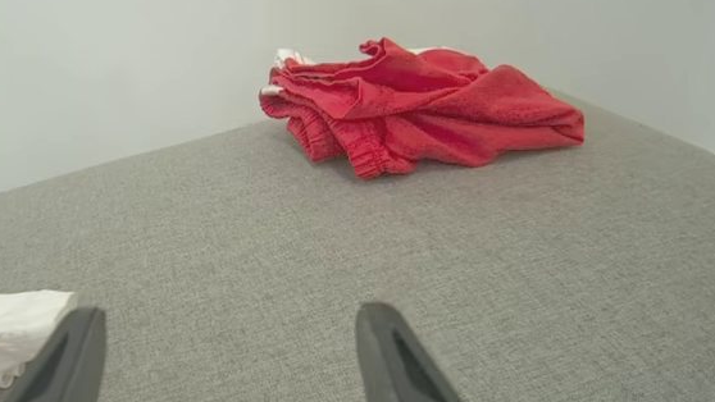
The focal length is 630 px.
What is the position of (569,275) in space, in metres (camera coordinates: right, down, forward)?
(0.089, 0.032, 0.277)

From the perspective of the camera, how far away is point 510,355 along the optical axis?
23.7 cm

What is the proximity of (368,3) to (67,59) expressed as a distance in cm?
29.4

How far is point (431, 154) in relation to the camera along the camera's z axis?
0.36 metres

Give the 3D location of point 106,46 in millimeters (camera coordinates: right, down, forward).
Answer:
(-230, -144, 580)

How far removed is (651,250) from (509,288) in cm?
6.9

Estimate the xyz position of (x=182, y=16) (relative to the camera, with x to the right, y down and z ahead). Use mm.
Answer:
(-162, -172, 597)

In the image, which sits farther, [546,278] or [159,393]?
[546,278]

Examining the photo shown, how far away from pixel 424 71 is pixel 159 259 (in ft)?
0.56

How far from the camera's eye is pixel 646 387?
223mm

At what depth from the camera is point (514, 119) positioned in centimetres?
37.0

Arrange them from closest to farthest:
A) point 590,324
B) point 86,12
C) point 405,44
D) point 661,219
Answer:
point 590,324
point 661,219
point 86,12
point 405,44

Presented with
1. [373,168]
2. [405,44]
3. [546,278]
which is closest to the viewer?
[546,278]

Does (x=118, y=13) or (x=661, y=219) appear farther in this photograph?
(x=118, y=13)

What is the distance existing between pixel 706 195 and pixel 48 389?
0.34 meters

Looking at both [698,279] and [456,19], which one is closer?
[698,279]

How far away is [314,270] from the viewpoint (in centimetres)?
28.8

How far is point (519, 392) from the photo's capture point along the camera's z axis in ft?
0.73

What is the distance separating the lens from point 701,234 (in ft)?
0.99

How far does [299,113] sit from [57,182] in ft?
0.61

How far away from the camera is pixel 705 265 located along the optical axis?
11.09 inches

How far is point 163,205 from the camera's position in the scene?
365mm

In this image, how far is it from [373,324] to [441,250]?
19.7 cm
